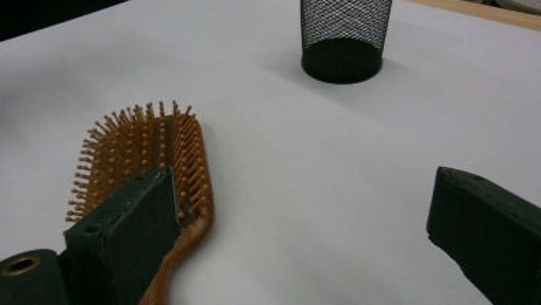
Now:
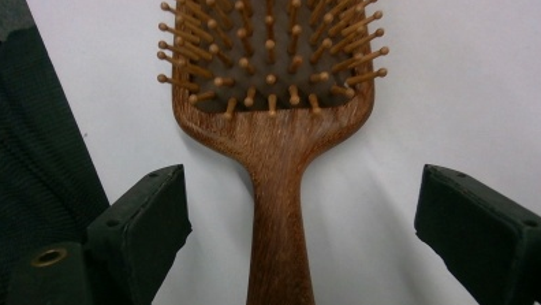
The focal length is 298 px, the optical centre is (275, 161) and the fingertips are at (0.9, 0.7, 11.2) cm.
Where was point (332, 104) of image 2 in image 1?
[183, 225]
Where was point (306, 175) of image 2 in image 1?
[174, 278]
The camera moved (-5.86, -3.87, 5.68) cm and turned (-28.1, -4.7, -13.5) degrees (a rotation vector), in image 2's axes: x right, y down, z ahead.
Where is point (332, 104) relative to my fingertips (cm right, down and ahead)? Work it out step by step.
In image 1: (183, 225)
Lens distortion: small
With the camera's turn undone = (183, 225) rotated by (28.1, 4.7, 13.5) degrees = (212, 56)
Parallax in x = 212 - 332 = -120 px
Pixels from centre = 212 - 275 = -63 px
Depth = (focal length * move right - pixels from centre * move ahead) / parallax = (298 * (-5.86) - (-63) * 5.68) / (-120) = (-1746.28 - (-357.84)) / (-120) = -1388.44 / (-120) = 11.6 cm
Right of the camera = (x - centre x) * depth / focal length = (332 - 275) * 11.6 / 298 = 2.2 cm
Down from the camera = (y - centre y) * depth / focal length = (104 - 161) * 11.6 / 298 = -2.2 cm
From the fingertips = (right, down, depth) - fingertips = (2.2, -2.2, 11.6) - (0.9, 0.7, 11.2) = (1.3, -2.9, 0.4) cm
Would closing now pinch that exact spot? no
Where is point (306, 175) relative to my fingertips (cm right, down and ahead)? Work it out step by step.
In image 1: (174, 278)
Lens distortion: small
With the camera's turn undone = (174, 278) rotated by (28.1, 4.7, 13.5) degrees = (199, 105)
Parallax in x = 199 - 306 = -107 px
Pixels from centre = 199 - 275 = -76 px
Depth = (focal length * move right - pixels from centre * move ahead) / parallax = (298 * (-5.86) - (-76) * 5.68) / (-107) = (-1746.28 - (-431.68)) / (-107) = -1314.6 / (-107) = 12.3 cm
Right of the camera = (x - centre x) * depth / focal length = (306 - 275) * 12.3 / 298 = 1.3 cm
Down from the camera = (y - centre y) * depth / focal length = (175 - 161) * 12.3 / 298 = 0.6 cm
From the fingertips = (right, down, depth) - fingertips = (1.3, 0.6, 12.3) - (0.9, 0.7, 11.2) = (0.4, -0.1, 1.1) cm
Would closing now pinch that exact spot? maybe
